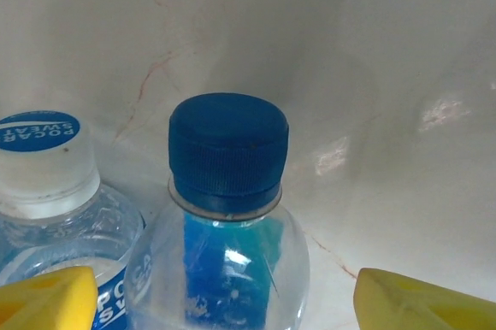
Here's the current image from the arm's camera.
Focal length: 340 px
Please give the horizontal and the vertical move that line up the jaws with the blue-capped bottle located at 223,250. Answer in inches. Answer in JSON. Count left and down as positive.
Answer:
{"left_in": 0.0, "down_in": -0.4}
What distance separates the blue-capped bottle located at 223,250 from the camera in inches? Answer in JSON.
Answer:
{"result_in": 3.7}
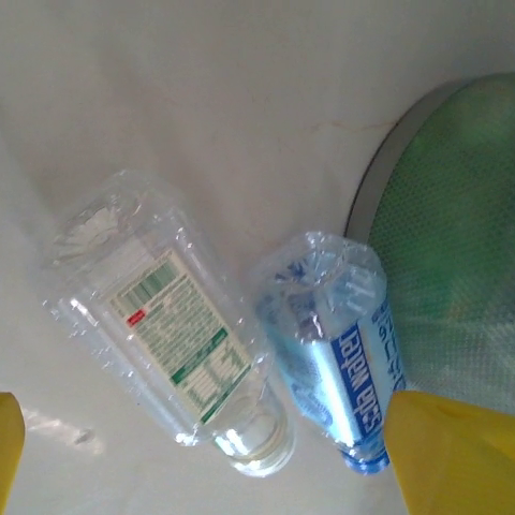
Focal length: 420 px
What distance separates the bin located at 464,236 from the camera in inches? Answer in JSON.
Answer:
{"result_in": 7.6}
